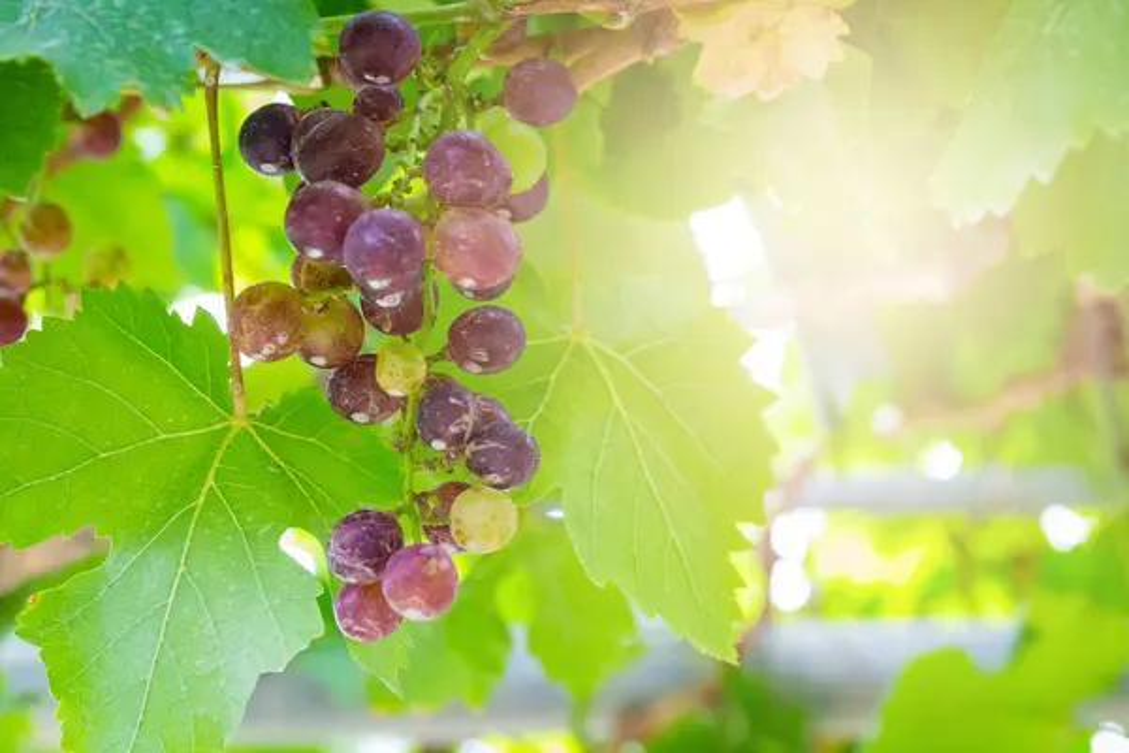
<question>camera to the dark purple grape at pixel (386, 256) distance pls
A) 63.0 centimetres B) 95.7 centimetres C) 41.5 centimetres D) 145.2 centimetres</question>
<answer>C</answer>
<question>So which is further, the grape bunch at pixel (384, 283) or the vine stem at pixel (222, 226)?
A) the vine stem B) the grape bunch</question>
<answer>A</answer>
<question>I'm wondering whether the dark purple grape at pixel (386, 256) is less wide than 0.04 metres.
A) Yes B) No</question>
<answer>A</answer>
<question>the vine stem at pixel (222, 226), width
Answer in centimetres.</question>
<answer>0.3 centimetres</answer>
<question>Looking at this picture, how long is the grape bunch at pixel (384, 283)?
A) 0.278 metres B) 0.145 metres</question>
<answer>B</answer>
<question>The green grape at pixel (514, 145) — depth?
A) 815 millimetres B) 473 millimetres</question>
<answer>B</answer>
